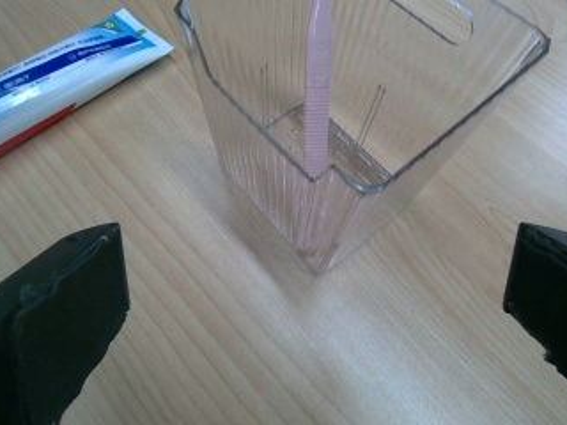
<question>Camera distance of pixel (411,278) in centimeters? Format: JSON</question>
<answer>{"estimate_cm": 21.4}</answer>
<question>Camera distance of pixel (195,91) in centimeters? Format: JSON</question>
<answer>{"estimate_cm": 26.5}</answer>
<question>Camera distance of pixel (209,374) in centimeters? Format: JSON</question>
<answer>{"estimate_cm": 18.8}</answer>
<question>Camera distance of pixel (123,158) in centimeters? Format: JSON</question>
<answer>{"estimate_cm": 24.0}</answer>
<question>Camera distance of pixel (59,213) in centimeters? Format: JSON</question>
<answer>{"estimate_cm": 22.2}</answer>
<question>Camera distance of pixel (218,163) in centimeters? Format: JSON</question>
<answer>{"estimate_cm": 24.1}</answer>
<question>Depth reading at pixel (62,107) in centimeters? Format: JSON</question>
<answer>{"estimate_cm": 24.0}</answer>
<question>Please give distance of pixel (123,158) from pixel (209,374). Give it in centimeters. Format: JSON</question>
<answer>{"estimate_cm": 14.0}</answer>
